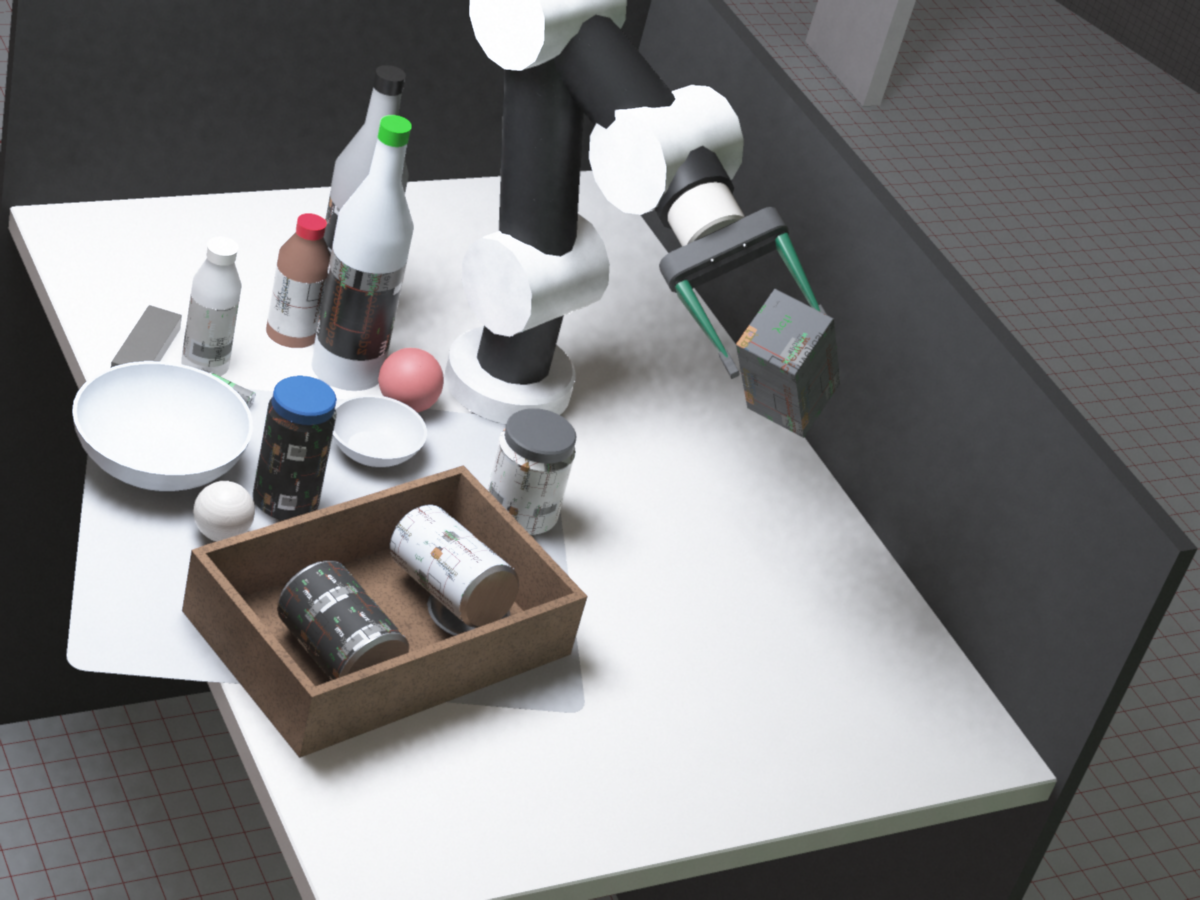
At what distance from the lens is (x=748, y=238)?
7.468 feet

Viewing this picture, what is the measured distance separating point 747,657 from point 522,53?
612 mm

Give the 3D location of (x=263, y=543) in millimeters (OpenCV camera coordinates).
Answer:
(-304, 84, 2176)

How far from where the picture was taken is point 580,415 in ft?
8.32

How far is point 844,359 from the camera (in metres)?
2.51

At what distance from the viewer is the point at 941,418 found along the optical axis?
7.759 ft

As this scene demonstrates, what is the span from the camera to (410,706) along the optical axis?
2.13 metres

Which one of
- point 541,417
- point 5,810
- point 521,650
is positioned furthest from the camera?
point 5,810

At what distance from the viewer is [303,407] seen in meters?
2.23

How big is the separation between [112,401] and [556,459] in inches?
17.24

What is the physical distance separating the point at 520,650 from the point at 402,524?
0.17 m

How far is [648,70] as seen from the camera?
231.8 cm

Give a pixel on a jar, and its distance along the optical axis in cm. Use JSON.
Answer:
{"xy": [295, 447], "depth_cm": 224.0}

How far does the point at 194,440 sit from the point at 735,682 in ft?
1.90

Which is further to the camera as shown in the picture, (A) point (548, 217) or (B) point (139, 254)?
(B) point (139, 254)

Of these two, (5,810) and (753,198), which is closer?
(753,198)

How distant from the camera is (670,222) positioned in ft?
7.59

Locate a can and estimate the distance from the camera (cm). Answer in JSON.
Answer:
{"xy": [338, 621], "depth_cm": 210.9}

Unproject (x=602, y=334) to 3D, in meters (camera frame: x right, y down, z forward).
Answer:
(0.003, -0.127, 2.658)
